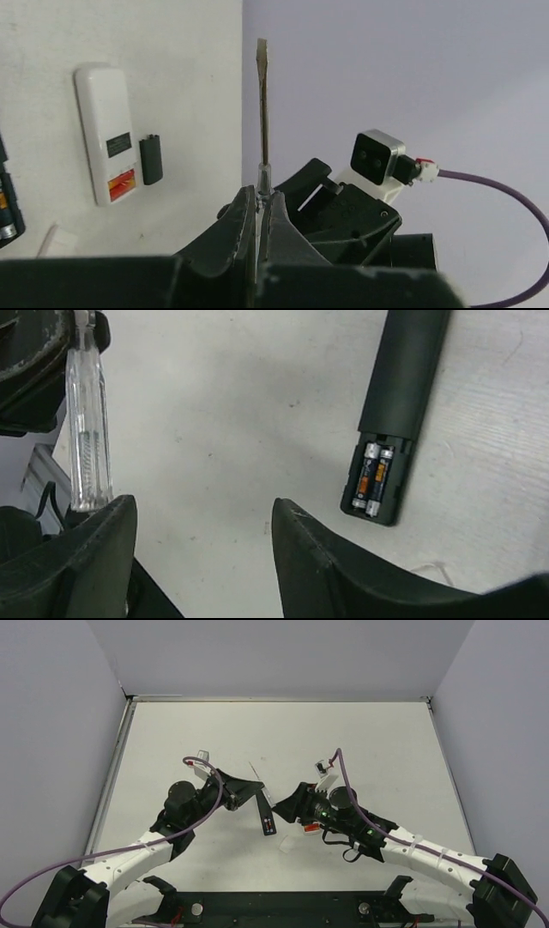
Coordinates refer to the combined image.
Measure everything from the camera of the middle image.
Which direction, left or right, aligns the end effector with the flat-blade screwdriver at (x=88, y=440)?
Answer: Left, as far as I can tell.
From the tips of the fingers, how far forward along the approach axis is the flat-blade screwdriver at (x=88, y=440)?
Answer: 0.009 m ahead.
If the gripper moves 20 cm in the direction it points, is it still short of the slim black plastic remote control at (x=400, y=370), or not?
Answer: No
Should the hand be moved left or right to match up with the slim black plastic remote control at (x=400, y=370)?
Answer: Should be right.
